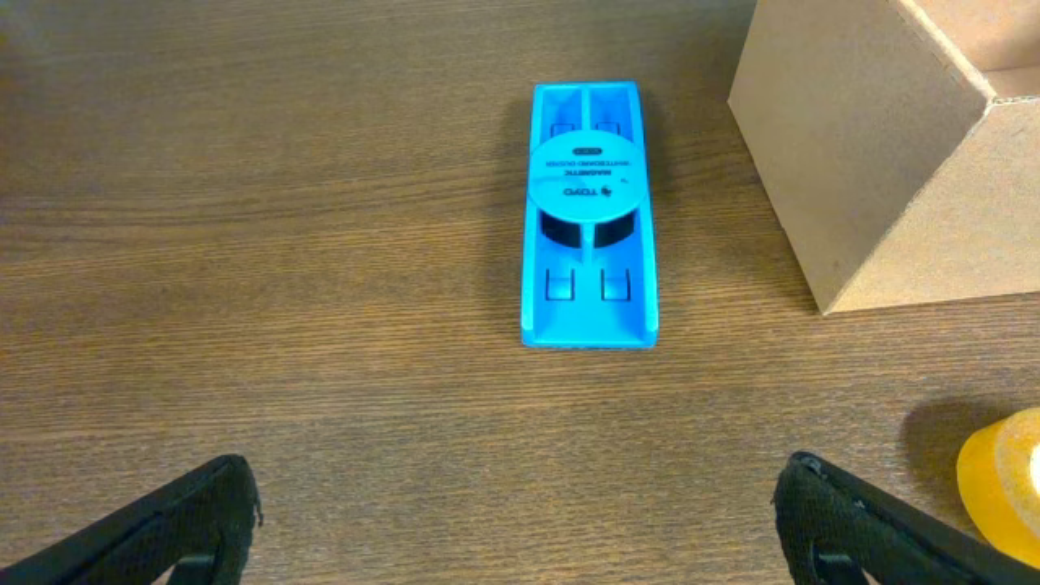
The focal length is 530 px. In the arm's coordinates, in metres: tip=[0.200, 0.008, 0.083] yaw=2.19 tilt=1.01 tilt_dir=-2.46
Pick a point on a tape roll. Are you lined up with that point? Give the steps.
Tape roll: at (998, 462)
Spot straight below the gripper: (545, 545)
Gap right in the picture ≈ 0.141 m
Gap up in the picture ≈ 0.021 m
Picture right, in the arm's axes = (cos(yaw), sin(yaw)) = (cos(2.19), sin(2.19)) = (-0.580, 0.814)
Picture up, in the arm's axes = (-sin(yaw), cos(yaw)) = (-0.814, -0.580)
Move = gap right · picture right + gap up · picture up = 0.141 · (-0.580, 0.814) + 0.021 · (-0.814, -0.580) = (-0.099, 0.103) m
Target = tip + move = (0.200, 0.008) + (-0.099, 0.103) = (0.101, 0.111) m
Length of the move = √((-0.099)² + 0.103²) = 0.143 m
Lined up (within 0.02 m)? 0.143 ≥ 0.02, so no
